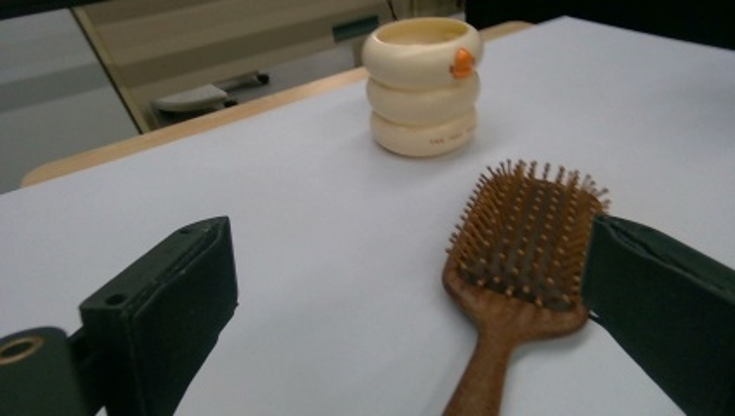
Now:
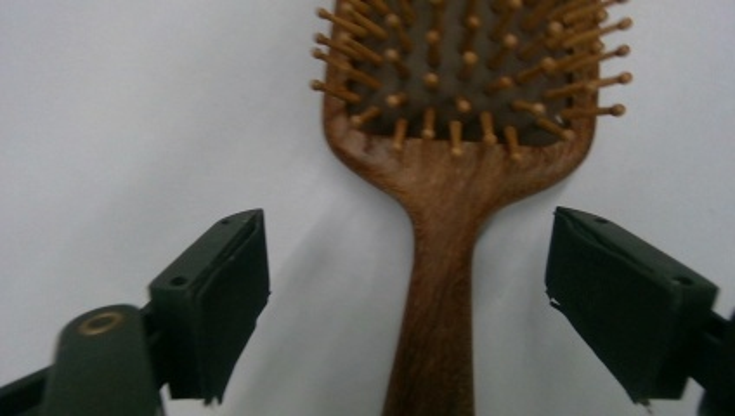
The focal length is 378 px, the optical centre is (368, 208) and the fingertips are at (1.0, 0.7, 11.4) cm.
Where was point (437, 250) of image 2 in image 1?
[489, 343]
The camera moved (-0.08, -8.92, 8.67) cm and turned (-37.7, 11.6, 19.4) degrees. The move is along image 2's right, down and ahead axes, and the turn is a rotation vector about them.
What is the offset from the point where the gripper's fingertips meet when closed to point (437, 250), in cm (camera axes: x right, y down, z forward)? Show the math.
Same point in image 1: (489, 343)
Lens distortion: small
Corrected for the turn = (489, 343) rotated by (37.7, -11.6, -19.4) degrees = (403, 54)
Parallax in y = 54 − 250 = -196 px
Pixels from centre = 54 − 208 = -154 px
Depth = (focal length × move down − pixels from centre × move ahead) / parallax = (378 × (-8.92) − (-154) × 8.67) / (-196) = (-3371.76 − (-1335.18)) / (-196) = -2036.58 / (-196) = 10.4 cm
Right of the camera = (x − centre x) × depth / focal length = (437 − 368) × 10.4 / 378 = 1.9 cm
Down from the camera = (y − centre y) × depth / focal length = (250 − 208) × 10.4 / 378 = 1.2 cm
Offset = (right, down, depth) − fingertips = (1.9, 1.2, 10.4) − (1.0, 0.7, 11.4) = (0.9, 0.5, -1.0) cm
Between the fingers? yes
